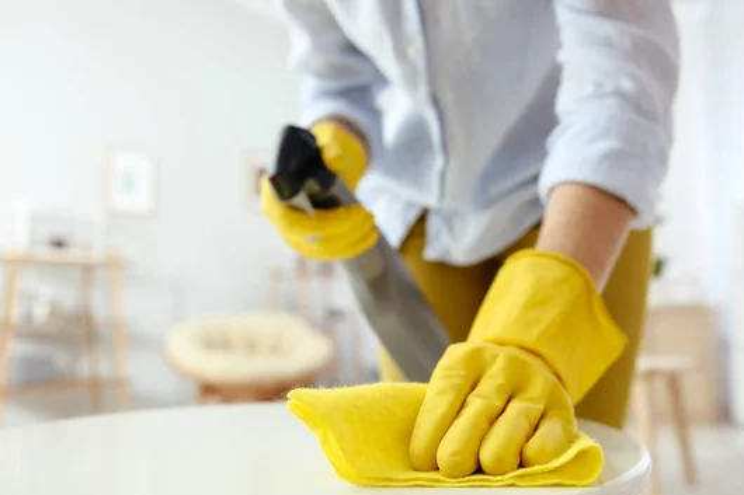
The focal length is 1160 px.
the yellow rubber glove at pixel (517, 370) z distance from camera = 101.7 cm
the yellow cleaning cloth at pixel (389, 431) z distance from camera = 99.1 cm
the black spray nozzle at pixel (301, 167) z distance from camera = 125.1 cm
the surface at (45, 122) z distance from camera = 498.9 cm
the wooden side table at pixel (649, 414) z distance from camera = 358.9 cm
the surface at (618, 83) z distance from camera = 119.3 cm
